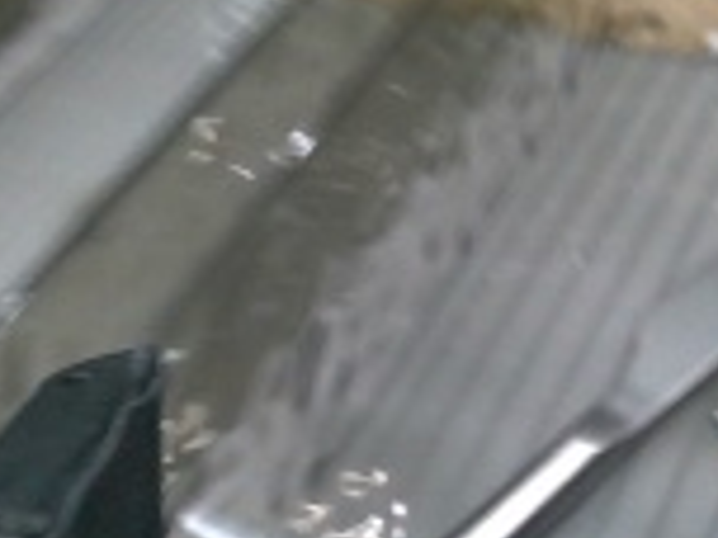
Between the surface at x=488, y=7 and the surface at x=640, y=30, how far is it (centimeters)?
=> about 8.2 cm
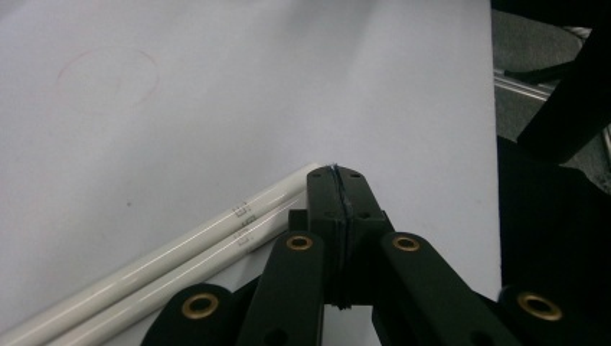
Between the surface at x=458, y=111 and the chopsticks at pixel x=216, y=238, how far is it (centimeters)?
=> about 12.1 cm
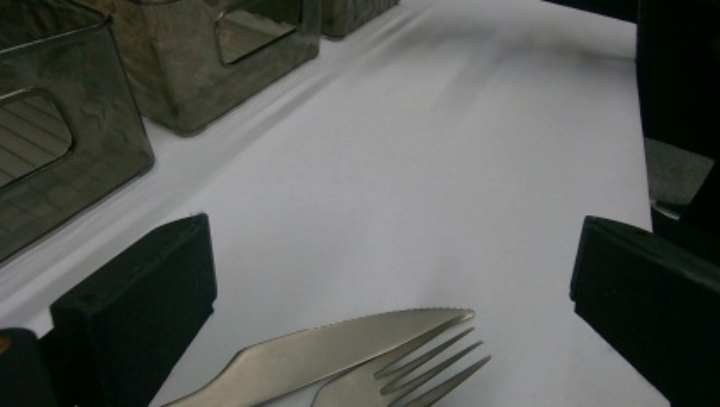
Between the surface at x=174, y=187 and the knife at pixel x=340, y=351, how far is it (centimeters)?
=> about 12.3 cm
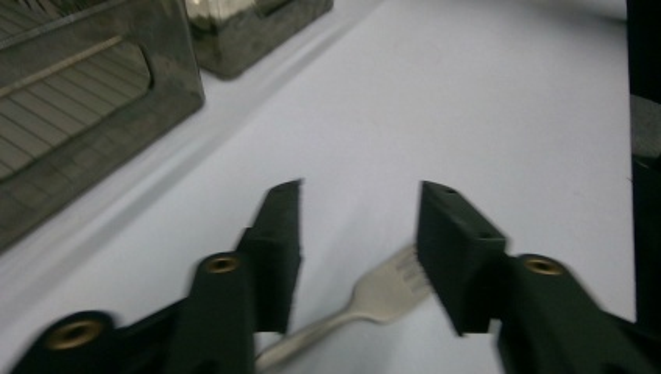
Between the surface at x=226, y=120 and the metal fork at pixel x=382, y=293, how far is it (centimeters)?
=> about 14.1 cm
